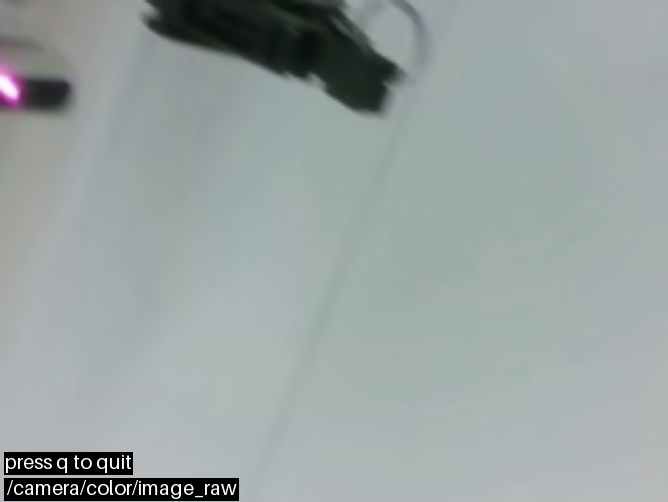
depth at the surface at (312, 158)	878 millimeters
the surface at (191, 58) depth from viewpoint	1144 millimeters
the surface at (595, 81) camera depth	621 millimeters
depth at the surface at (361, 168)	813 millimeters
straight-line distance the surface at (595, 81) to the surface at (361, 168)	237 millimeters
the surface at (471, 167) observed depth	699 millimeters
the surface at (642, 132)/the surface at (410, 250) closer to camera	The surface at (642, 132)
